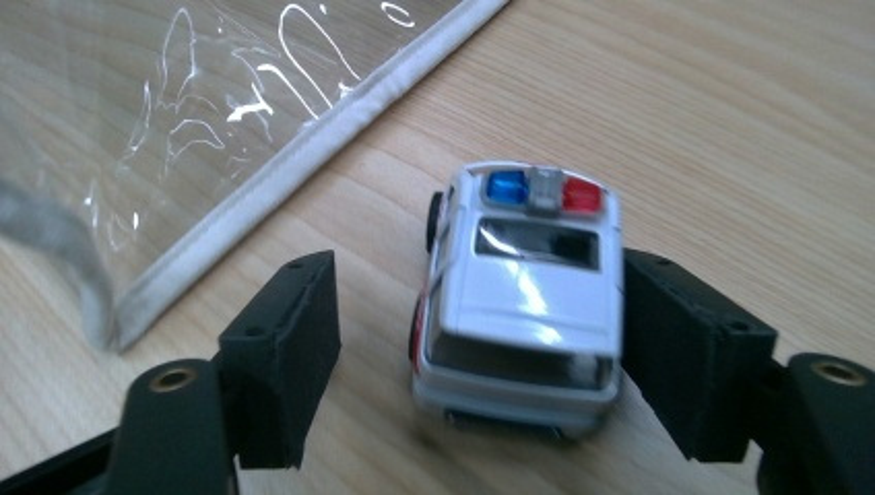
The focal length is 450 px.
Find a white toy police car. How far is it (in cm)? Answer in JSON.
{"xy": [523, 300], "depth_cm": 8.3}
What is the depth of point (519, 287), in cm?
7.8
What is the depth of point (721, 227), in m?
0.126
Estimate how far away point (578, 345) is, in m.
0.080
